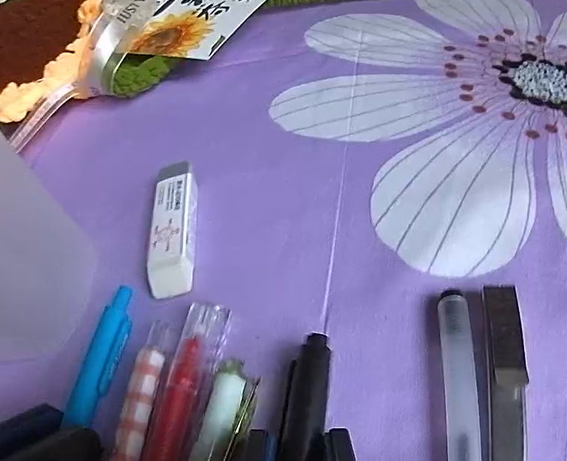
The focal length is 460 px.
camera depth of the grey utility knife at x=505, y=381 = 0.111 m.
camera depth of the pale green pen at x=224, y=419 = 0.126 m.
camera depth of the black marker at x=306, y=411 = 0.116 m.
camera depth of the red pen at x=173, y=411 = 0.132 m.
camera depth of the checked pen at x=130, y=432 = 0.130 m.
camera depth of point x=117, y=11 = 0.252 m.
